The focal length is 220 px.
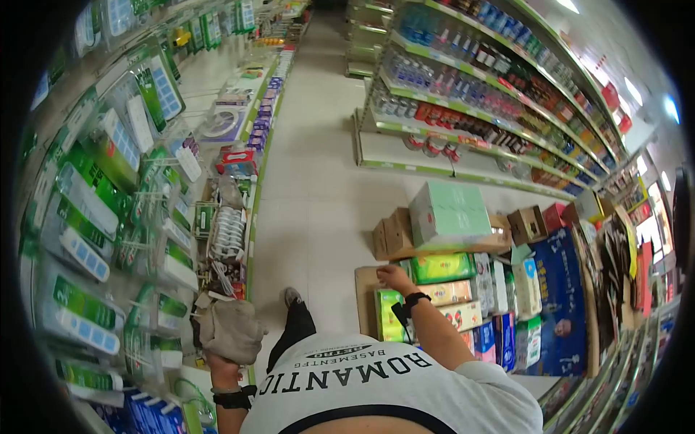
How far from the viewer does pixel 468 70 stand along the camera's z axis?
37.57 inches

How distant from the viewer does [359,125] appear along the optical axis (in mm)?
1826

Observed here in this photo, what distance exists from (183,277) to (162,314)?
168mm

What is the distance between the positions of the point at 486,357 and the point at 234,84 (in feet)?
8.905

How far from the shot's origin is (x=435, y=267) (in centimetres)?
130.1

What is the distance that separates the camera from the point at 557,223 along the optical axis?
1197 millimetres

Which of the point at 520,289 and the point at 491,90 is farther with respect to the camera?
the point at 520,289

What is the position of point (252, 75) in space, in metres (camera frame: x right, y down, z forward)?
(-0.750, -1.073, 1.292)

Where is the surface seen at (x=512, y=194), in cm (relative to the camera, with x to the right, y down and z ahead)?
(183.3, -26.7, 204.8)

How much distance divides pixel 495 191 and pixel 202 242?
8.624 feet

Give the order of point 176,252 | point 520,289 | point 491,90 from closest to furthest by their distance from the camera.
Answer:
point 176,252 → point 491,90 → point 520,289

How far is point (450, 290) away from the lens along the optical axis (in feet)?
4.483

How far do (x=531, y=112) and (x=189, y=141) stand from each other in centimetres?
227.3

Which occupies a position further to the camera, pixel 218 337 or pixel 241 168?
pixel 241 168

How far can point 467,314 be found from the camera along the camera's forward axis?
1.174 metres

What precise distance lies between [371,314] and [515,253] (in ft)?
3.903

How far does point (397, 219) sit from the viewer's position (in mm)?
1176

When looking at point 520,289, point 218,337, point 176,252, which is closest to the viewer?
point 218,337

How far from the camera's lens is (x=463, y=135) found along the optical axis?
1.424 meters

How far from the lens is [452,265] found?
52.31 inches

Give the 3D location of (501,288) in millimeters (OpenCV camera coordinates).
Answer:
(1137, 542, 1351)

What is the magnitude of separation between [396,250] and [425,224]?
0.259m
